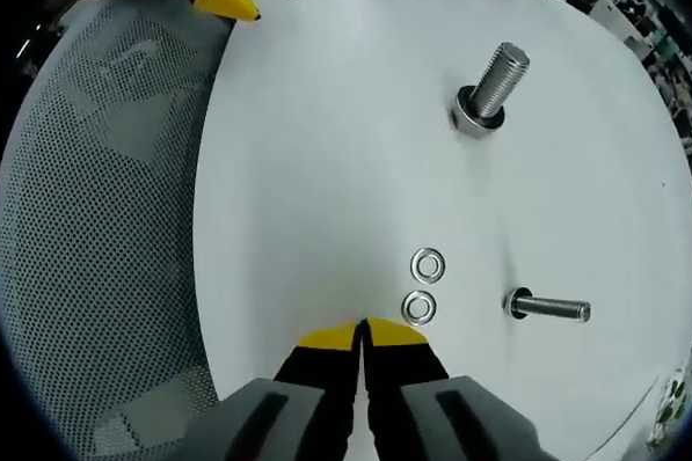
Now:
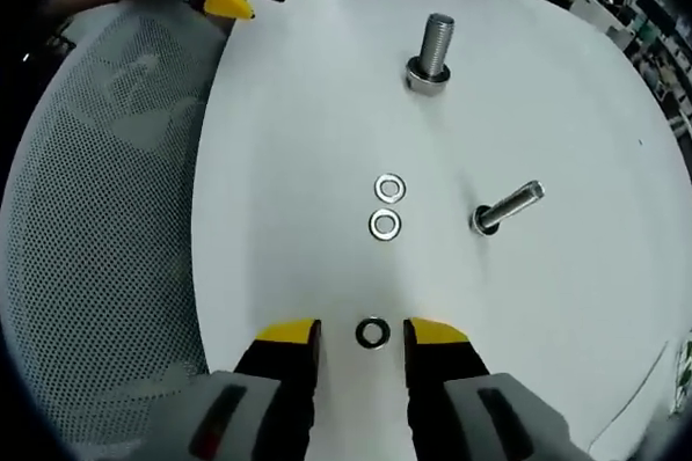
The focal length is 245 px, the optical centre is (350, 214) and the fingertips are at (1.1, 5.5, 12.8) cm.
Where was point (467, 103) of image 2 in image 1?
[515, 150]
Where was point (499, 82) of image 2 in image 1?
[545, 121]
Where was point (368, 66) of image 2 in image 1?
[404, 88]
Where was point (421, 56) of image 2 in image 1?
[477, 90]
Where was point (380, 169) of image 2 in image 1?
[418, 240]
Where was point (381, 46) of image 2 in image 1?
[419, 61]
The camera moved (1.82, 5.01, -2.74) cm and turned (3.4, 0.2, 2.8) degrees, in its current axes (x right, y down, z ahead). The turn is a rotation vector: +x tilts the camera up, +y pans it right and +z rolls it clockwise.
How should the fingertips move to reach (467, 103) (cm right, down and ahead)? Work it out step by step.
Match in image 1: (515, 150)
Lens distortion: too large to triangulate
Depth by eye ≈ 17.3 cm
Right of the camera ≈ 9.8 cm
Down from the camera ≈ -9.3 cm
From the fingertips = (right, down, depth) − fingertips = (9.8, -9.3, 17.3) − (1.1, 5.5, 12.8) = (8.7, -14.8, 4.5) cm
Would the fingertips close on that exact spot? no
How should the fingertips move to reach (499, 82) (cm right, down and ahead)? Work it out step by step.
Match in image 1: (545, 121)
Lens distortion: too large to triangulate
Depth by eye ≈ 18.2 cm
Right of the camera ≈ 14.6 cm
Down from the camera ≈ -12.9 cm
From the fingertips = (right, down, depth) − fingertips = (14.6, -12.9, 18.2) − (1.1, 5.5, 12.8) = (13.5, -18.4, 5.4) cm
Would the fingertips close on that exact spot? no
